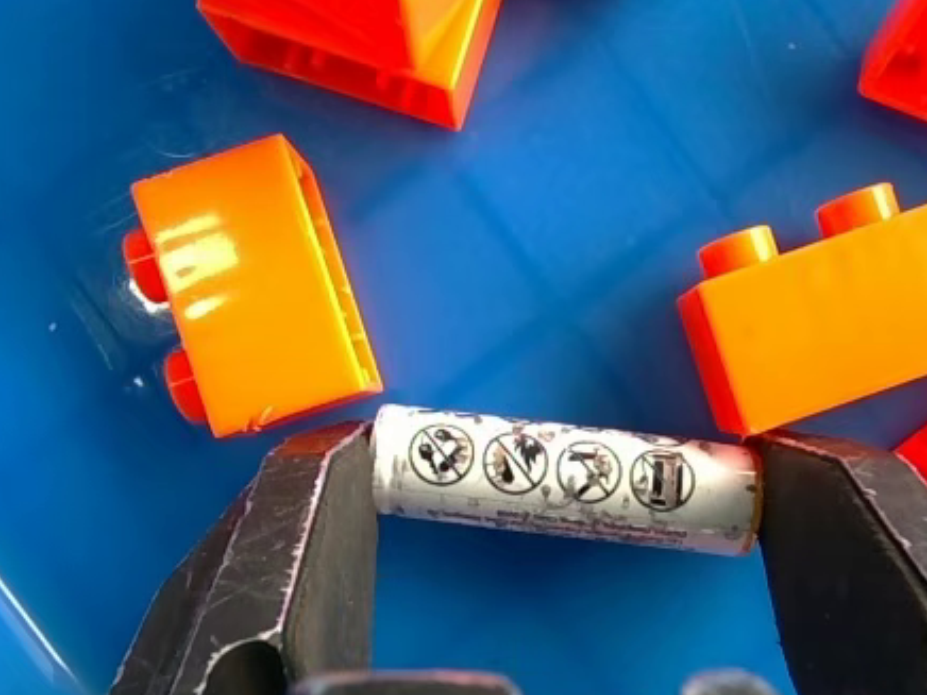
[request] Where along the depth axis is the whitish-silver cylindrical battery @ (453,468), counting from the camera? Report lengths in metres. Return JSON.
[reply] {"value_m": 0.102}
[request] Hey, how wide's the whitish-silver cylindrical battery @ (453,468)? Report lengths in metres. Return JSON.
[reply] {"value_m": 0.013}
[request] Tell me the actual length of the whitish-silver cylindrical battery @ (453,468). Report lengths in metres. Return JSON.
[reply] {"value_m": 0.047}
